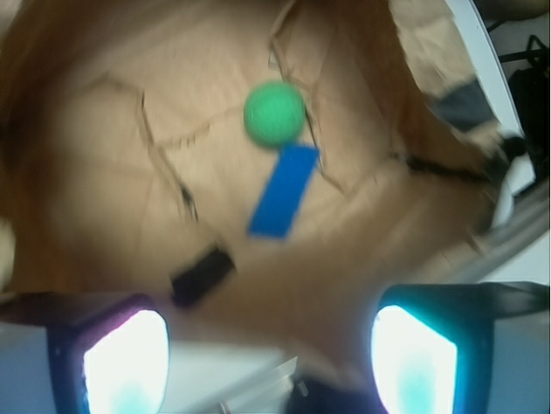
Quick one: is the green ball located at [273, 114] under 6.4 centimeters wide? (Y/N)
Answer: Y.
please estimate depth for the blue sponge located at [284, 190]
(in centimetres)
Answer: 19.6
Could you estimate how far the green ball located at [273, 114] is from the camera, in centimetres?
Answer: 17.1
